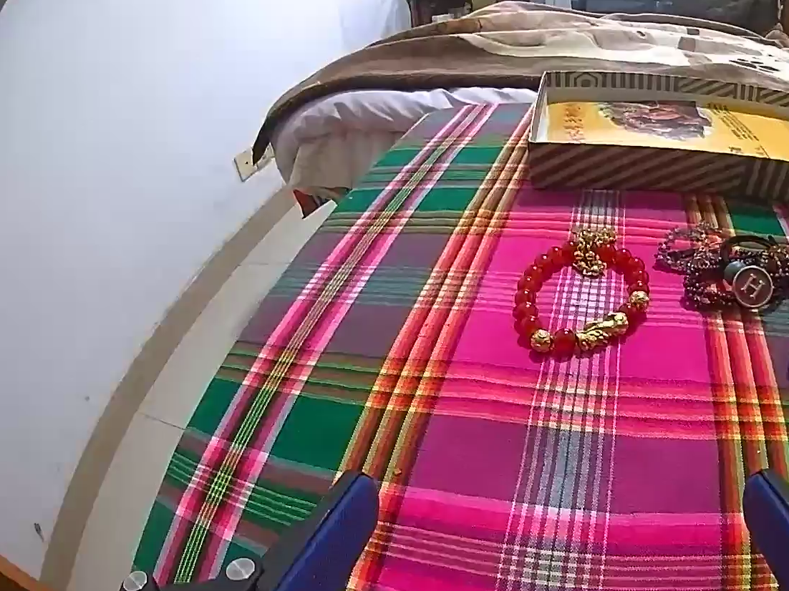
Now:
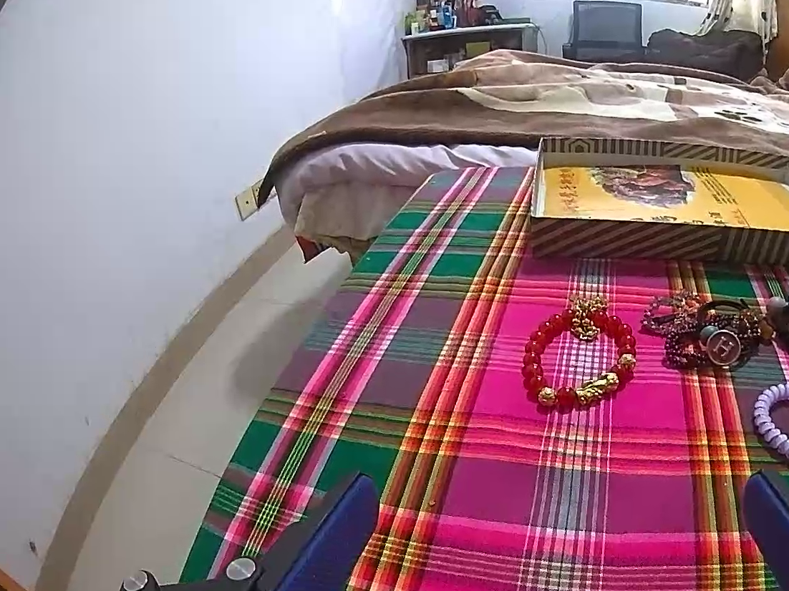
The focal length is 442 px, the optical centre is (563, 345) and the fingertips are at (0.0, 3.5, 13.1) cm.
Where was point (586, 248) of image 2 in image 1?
[593, 178]
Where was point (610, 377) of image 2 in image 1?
[618, 318]
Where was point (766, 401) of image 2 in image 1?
out of view
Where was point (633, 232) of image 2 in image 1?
[647, 160]
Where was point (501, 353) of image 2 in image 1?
[490, 292]
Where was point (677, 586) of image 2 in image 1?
[698, 582]
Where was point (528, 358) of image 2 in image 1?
[521, 296]
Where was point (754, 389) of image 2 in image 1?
[788, 337]
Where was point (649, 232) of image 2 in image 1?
[664, 160]
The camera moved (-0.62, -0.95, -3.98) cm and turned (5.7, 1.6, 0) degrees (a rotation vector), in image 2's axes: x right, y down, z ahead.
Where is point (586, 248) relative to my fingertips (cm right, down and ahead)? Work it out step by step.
In image 1: (593, 178)
Lens distortion: too large to triangulate
Estimated depth ~ 33.0 cm
Right of the camera = (x - centre x) * depth / focal length = (586 - 563) * 33.0 / 442 = 1.7 cm
Down from the camera = (y - centre y) * depth / focal length = (248 - 345) * 33.0 / 442 = -7.2 cm
From the fingertips = (right, down, depth) - fingertips = (1.7, -7.2, 33.0) - (0.0, 3.5, 13.1) = (1.7, -10.7, 19.9) cm
Is that point where the fingertips would close? no
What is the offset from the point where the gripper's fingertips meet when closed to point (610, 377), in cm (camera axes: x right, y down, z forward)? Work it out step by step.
In image 1: (618, 318)
Lens distortion: small
Without the rotation = (618, 318) rotated by (-5.7, -1.6, 0) degrees = (605, 362)
Parallax in y = 362 - 377 = -15 px
Pixels from centre = 362 - 345 = 17 px
Depth = (focal length * move down - pixels from centre * move ahead) / parallax = (442 * (-0.95) - 17 * (-3.98)) / (-15) = (-419.9 - (-67.66)) / (-15) = -352.24 / (-15) = 23.5 cm
Right of the camera = (x - centre x) * depth / focal length = (610 - 563) * 23.5 / 442 = 2.5 cm
Down from the camera = (y - centre y) * depth / focal length = (377 - 345) * 23.5 / 442 = 1.7 cm
From the fingertips = (right, down, depth) - fingertips = (2.5, 1.7, 23.5) - (0.0, 3.5, 13.1) = (2.5, -1.8, 10.4) cm
Is that point where the fingertips would close? no
